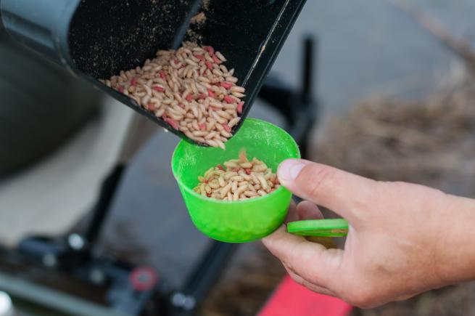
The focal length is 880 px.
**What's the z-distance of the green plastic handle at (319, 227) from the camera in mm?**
around 520 millimetres

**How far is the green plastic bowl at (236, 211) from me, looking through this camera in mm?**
around 527 millimetres

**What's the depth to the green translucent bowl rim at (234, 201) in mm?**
around 521 millimetres

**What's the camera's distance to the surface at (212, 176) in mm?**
around 573 millimetres

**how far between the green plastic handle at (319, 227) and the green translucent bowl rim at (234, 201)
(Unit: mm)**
around 52 millimetres

